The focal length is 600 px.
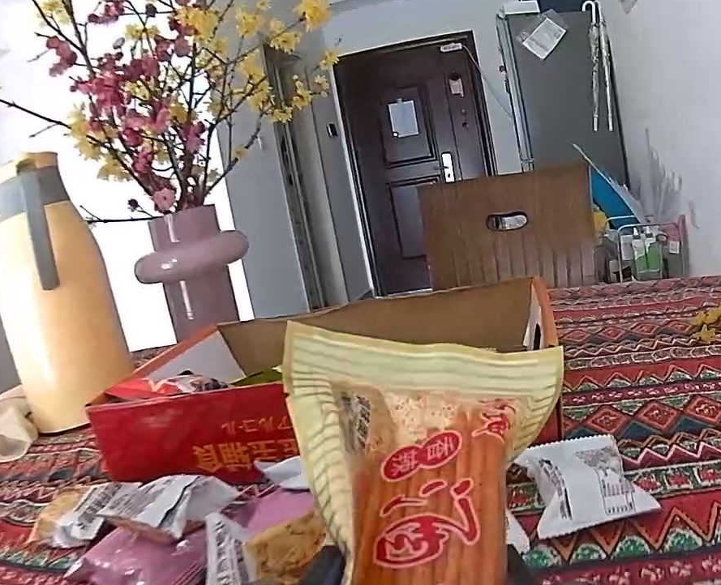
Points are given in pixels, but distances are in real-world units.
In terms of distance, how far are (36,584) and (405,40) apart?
191.25 inches

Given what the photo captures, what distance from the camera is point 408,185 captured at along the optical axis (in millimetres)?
5038

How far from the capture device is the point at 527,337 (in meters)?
0.523

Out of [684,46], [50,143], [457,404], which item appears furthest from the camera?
[50,143]

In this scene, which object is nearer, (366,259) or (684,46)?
(684,46)

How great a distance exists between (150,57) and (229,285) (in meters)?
0.303

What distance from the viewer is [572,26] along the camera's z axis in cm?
286.7

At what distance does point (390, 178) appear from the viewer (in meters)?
5.053

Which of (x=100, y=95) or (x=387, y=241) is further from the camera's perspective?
(x=387, y=241)

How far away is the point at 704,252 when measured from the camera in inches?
68.74

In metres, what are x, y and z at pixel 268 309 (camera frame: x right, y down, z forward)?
(-0.507, 0.084, 3.335)

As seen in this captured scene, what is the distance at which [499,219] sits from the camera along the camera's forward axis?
1.339 meters

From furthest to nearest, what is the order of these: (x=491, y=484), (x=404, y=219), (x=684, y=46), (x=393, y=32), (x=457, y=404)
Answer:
1. (x=404, y=219)
2. (x=393, y=32)
3. (x=684, y=46)
4. (x=457, y=404)
5. (x=491, y=484)

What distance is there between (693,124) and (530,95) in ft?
4.768

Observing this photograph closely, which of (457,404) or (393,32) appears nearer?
(457,404)

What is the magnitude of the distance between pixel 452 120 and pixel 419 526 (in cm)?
503.6

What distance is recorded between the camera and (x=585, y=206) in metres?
1.263

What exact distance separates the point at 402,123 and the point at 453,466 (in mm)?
5036

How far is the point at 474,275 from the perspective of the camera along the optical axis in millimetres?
1352

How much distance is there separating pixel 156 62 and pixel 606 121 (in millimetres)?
2828

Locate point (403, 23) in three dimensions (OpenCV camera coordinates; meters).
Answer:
(0.293, -2.200, 4.546)

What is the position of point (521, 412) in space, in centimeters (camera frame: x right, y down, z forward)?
(4.4, 3.2, 15.9)

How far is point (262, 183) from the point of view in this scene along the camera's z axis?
3.482m
